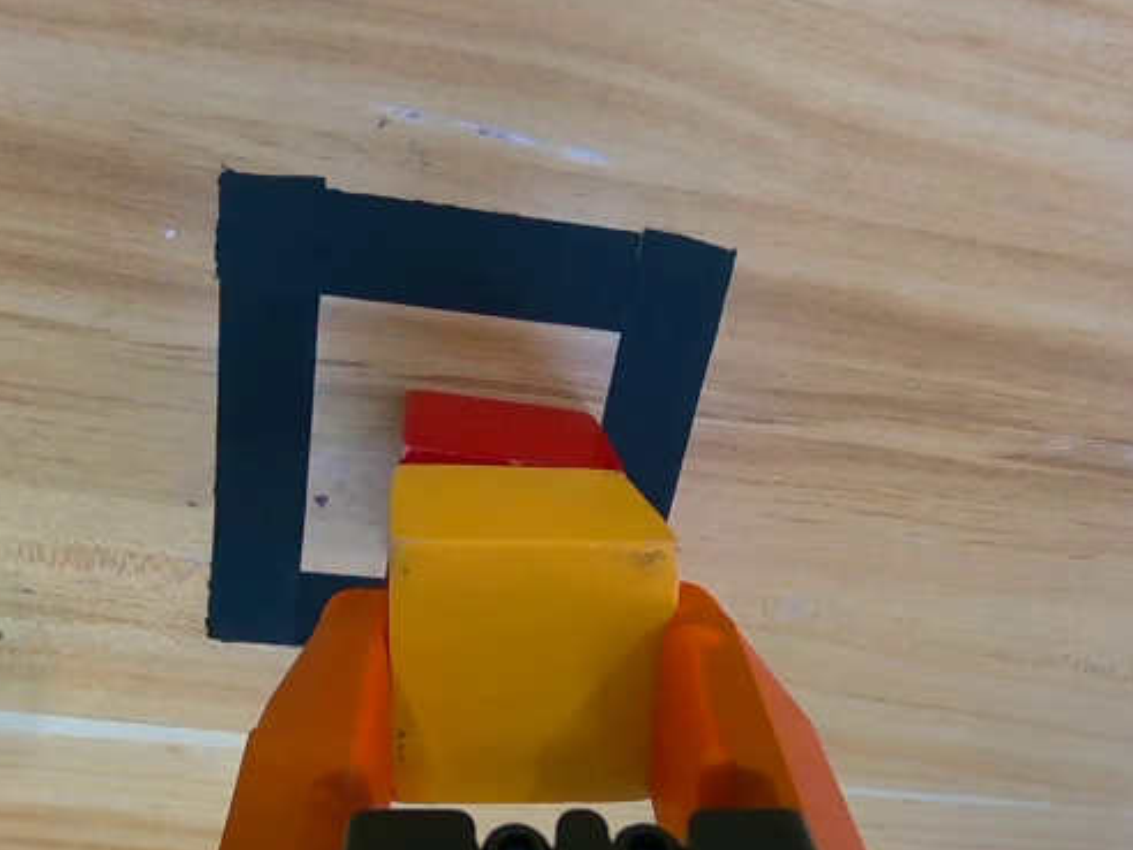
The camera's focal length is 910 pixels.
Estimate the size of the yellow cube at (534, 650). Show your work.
Real size: about 5.1 cm
Edge pixels: (534, 468), (534, 800)
Size in pixels = 800 - 468 = 332 px
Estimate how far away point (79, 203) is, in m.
0.172
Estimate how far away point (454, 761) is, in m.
0.132
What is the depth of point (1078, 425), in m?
0.202
